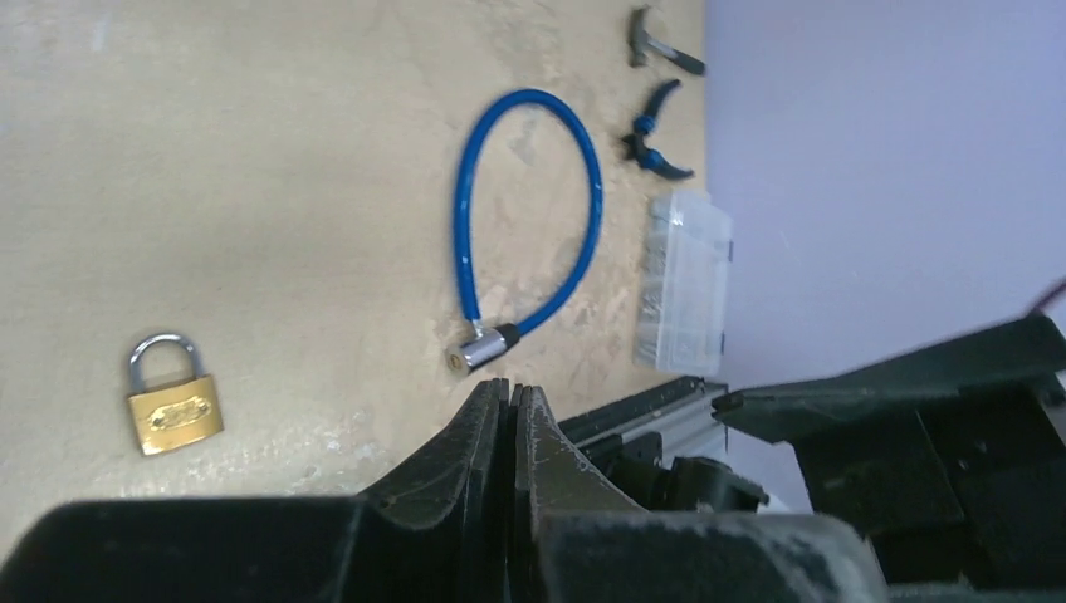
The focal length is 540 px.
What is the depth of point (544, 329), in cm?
48.9
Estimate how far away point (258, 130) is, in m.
0.30
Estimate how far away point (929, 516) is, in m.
0.19
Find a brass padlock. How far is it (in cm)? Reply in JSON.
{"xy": [175, 411], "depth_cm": 26.6}
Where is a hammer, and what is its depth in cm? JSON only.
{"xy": [641, 40], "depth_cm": 57.2}
